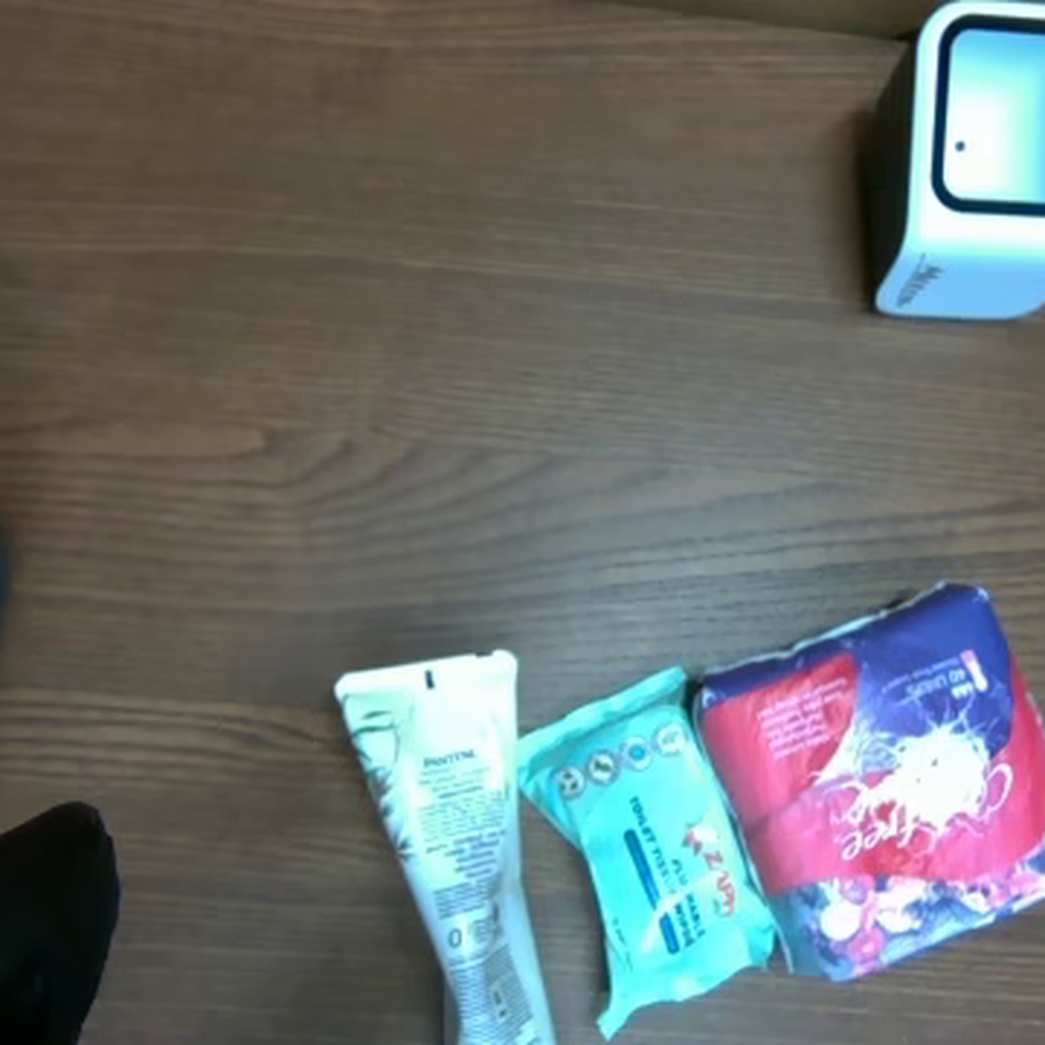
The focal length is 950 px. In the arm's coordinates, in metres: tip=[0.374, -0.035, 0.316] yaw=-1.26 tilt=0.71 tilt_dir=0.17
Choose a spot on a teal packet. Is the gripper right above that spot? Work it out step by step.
Teal packet: pixel (619, 779)
Going straight down, the gripper lands at: (499, 780)
Error right in the image: about 0.050 m
Error up in the image: about 0.001 m
Image right, in the arm's axes = (cos(yaw), sin(yaw)) = (cos(-1.26), sin(-1.26)) = (0.306, -0.952)
Image up, in the arm's axes = (-sin(yaw), cos(yaw)) = (0.952, 0.306)
Move = error right * image right + error up * image up = 0.050 * (0.306, -0.952) + 0.001 * (0.952, 0.306) = (0.016, -0.047) m
Target = tip + move = (0.374, -0.035) + (0.016, -0.047) = (0.390, -0.082) m
Distance to move = sqrt(0.016^2 + (-0.047)^2) = 0.050 m
Lined up (within 0.02 m)? 0.050 >= 0.02, so no
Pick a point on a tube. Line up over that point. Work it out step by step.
Tube: pixel (431, 712)
Going straight down, the gripper lands at: (499, 780)
Error right in the image: about -0.028 m
Error up in the image: about 0.026 m
Image right, in the arm's axes = (cos(yaw), sin(yaw)) = (cos(-1.26), sin(-1.26)) = (0.306, -0.952)
Image up, in the arm's axes = (-sin(yaw), cos(yaw)) = (0.952, 0.306)
Move = error right * image right + error up * image up = -0.028 * (0.306, -0.952) + 0.026 * (0.952, 0.306) = (0.016, 0.035) m
Target = tip + move = (0.374, -0.035) + (0.016, 0.035) = (0.390, 0.000) m
Distance to move = sqrt(0.016^2 + 0.035^2) = 0.038 m
Lined up to begin with (within 0.02 m)? 0.038 >= 0.02, so no
